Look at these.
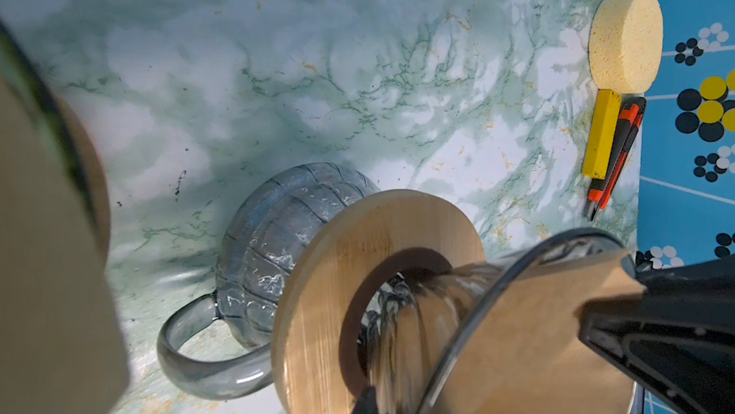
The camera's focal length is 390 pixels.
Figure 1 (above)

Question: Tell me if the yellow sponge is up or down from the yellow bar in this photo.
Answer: up

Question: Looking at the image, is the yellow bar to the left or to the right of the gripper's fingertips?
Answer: right

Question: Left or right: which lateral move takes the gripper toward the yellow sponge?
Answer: right

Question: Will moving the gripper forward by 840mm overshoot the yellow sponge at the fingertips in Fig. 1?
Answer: yep

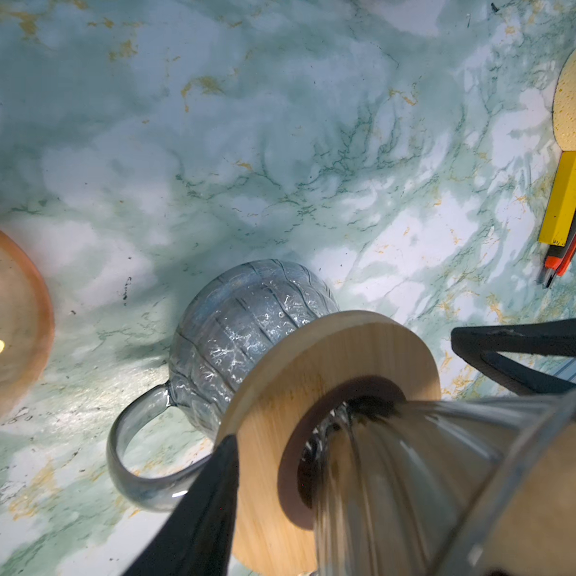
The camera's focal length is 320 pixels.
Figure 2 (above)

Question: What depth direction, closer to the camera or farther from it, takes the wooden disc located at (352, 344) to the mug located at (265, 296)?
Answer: farther

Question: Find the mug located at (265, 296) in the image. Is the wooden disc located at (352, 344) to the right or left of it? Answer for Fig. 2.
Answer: right

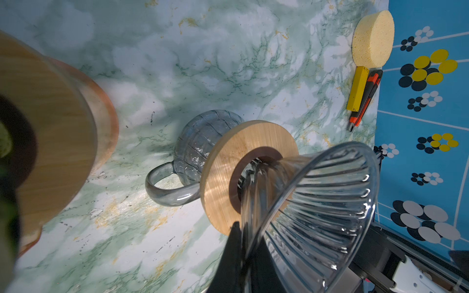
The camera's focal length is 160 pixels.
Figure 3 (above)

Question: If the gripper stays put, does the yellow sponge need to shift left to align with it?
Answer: yep

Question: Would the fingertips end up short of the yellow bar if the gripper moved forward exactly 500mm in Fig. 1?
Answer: nope

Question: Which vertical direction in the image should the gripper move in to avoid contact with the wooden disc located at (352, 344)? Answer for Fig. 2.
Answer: down

